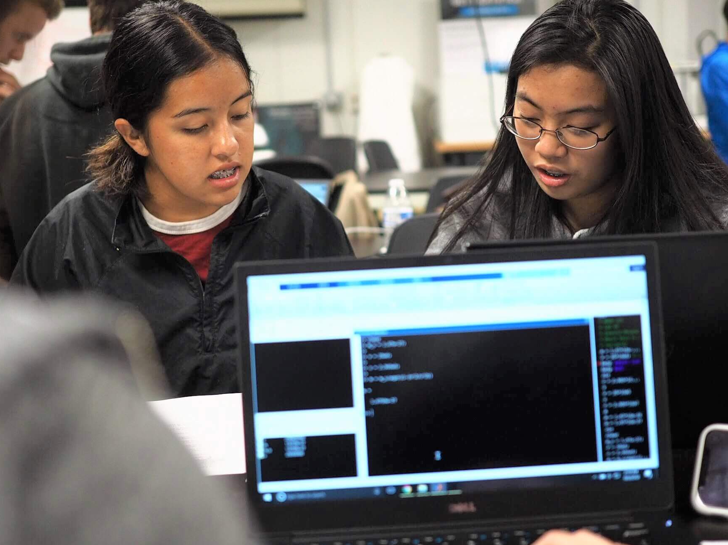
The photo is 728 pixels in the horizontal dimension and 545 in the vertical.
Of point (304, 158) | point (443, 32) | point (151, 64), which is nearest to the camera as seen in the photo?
point (151, 64)

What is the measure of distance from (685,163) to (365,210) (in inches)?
69.7

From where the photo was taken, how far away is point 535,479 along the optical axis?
0.98 meters

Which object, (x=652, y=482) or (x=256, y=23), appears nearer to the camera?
(x=652, y=482)

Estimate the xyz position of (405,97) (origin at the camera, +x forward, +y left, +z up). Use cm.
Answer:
(766, -35, 148)

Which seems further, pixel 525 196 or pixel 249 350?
pixel 525 196

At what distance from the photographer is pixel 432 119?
26.5 feet

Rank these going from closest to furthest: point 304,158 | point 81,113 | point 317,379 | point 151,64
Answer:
point 317,379 < point 151,64 < point 81,113 < point 304,158

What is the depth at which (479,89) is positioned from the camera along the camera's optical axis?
24.6 ft

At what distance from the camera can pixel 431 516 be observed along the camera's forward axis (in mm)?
970

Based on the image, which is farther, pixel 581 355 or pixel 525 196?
pixel 525 196

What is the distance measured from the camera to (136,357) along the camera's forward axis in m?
1.55

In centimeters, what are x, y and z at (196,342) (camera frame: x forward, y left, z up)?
(164, 30, -13)

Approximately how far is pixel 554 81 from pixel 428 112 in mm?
6662

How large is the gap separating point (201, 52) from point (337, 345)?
852mm

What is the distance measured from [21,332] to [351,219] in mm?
2862

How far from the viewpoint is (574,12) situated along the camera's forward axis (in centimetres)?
158

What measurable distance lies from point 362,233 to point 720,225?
1816 mm

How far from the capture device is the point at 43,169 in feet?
7.24

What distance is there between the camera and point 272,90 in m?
8.07

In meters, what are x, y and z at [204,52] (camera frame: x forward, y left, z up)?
(1.63, 0.29, 0.40)

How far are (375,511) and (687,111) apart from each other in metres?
1.01

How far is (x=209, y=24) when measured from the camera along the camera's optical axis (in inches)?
65.9
